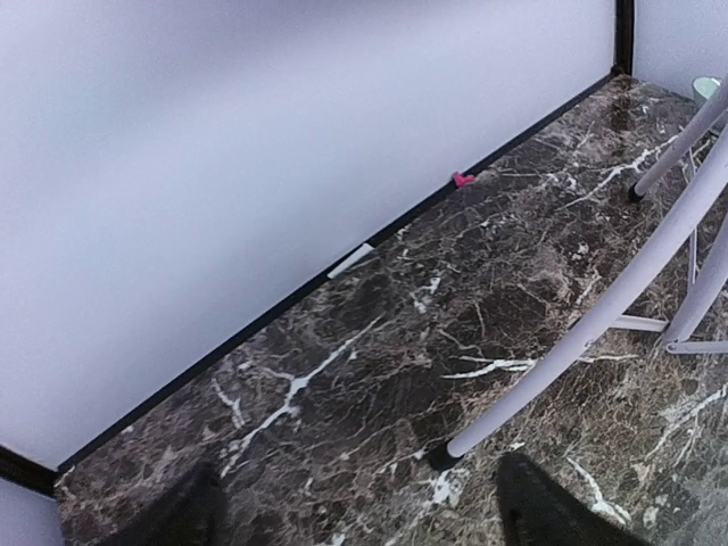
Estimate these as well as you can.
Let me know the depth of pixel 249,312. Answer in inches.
16.8in
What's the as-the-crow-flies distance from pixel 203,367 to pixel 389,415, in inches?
8.9in
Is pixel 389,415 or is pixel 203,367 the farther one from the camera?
pixel 203,367
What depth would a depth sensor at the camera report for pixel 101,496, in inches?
12.5in
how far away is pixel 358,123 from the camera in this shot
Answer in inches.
14.8in
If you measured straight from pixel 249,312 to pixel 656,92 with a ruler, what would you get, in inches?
28.8in
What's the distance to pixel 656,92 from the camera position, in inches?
18.9in
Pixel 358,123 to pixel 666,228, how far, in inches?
12.2in
